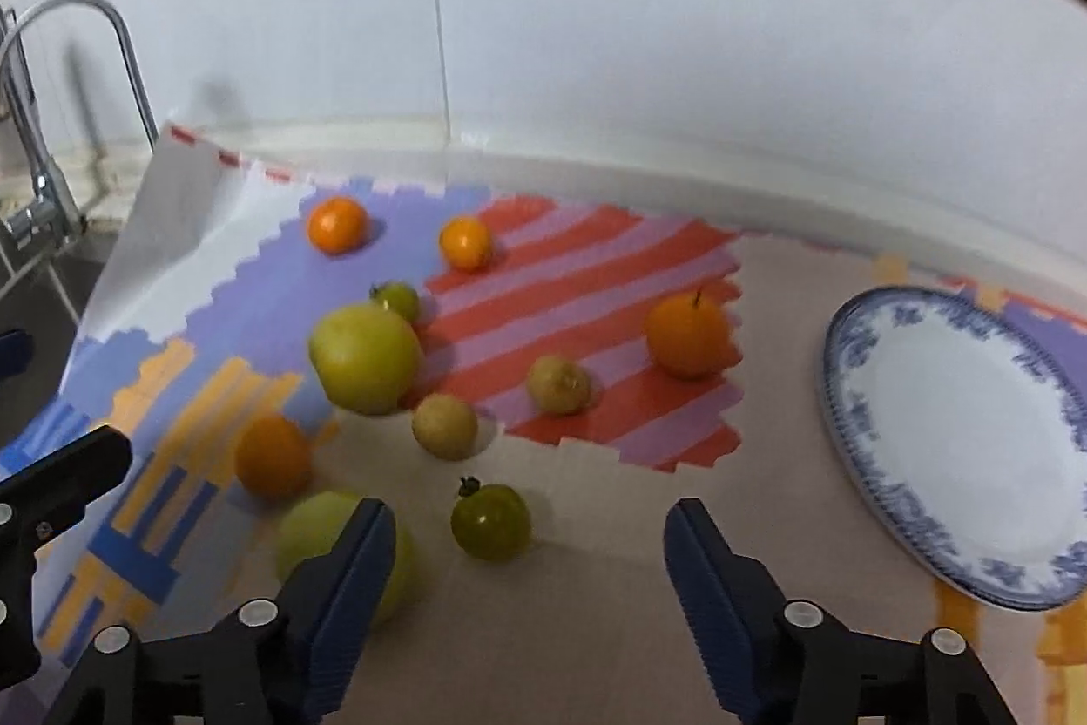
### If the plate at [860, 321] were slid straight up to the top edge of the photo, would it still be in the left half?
no

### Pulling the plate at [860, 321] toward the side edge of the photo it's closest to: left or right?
right

